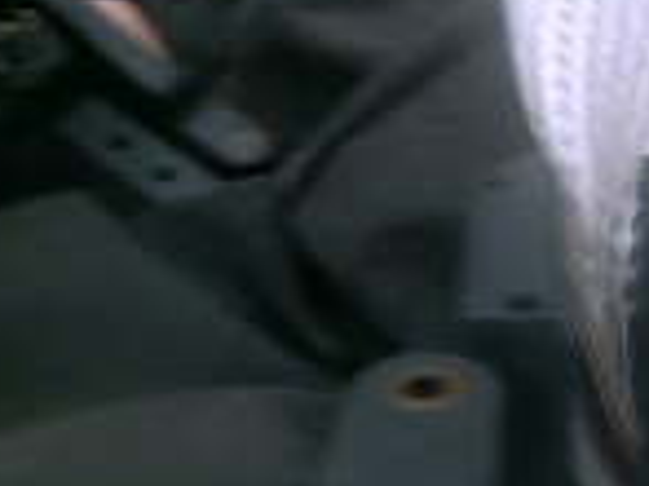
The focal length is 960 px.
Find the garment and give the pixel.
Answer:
[306, 161]

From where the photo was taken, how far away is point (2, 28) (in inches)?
6.88

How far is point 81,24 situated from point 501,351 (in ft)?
0.407

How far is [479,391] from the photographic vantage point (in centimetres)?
6.9

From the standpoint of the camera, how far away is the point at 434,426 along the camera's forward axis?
67mm

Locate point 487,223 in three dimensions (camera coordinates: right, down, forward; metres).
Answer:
(0.015, -0.002, 0.089)

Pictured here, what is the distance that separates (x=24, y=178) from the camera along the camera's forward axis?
0.177m

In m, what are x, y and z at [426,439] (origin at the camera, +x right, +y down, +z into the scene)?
(0.007, 0.013, 0.065)

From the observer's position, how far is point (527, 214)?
0.089 meters

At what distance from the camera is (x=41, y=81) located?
0.572 feet

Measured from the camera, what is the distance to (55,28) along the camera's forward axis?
6.96 inches

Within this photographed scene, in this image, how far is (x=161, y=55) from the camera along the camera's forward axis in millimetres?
180
